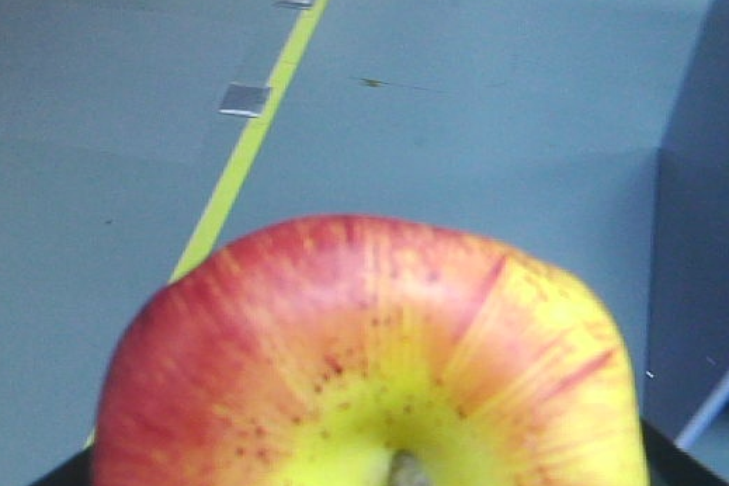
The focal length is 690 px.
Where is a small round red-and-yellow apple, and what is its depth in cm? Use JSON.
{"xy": [371, 413], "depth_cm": 9.1}
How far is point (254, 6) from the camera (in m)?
2.02
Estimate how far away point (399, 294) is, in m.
0.09
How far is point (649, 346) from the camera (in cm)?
131.4
